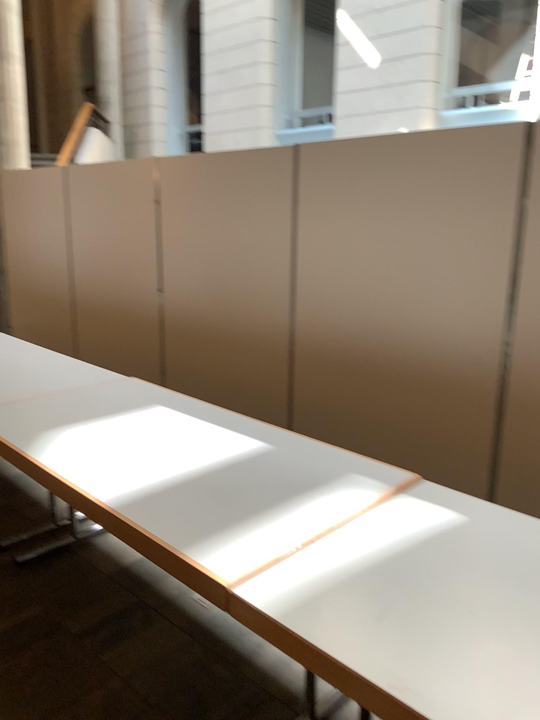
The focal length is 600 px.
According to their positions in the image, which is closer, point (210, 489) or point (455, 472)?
point (210, 489)

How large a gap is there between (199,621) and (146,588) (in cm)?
36

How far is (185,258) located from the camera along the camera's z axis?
3.99 meters

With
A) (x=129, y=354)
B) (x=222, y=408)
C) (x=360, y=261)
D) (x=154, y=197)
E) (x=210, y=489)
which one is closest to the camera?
(x=210, y=489)

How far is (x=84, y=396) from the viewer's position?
2754mm

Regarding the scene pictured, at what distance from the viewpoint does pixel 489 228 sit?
256cm

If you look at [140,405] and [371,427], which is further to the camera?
[371,427]

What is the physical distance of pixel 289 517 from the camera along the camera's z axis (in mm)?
1673

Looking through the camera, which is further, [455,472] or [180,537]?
[455,472]

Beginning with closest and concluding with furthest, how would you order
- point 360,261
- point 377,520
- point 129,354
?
1. point 377,520
2. point 360,261
3. point 129,354

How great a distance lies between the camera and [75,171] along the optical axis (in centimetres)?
470

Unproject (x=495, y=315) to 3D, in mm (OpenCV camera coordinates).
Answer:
(984, -161, 2604)

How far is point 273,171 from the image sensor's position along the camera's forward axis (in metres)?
3.37

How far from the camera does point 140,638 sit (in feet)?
7.37

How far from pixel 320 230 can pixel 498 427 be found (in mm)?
1343

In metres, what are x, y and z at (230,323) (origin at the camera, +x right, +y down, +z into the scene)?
(-0.24, -0.18, 3.79)

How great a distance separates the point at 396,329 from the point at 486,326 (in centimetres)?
46

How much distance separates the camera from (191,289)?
3.99m

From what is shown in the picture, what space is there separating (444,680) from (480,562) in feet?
1.41

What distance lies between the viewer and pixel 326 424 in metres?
3.36

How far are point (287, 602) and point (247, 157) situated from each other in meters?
2.77

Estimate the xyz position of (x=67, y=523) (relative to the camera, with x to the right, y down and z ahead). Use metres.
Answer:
(-1.03, 0.87, 3.06)

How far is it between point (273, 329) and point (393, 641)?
8.10 ft
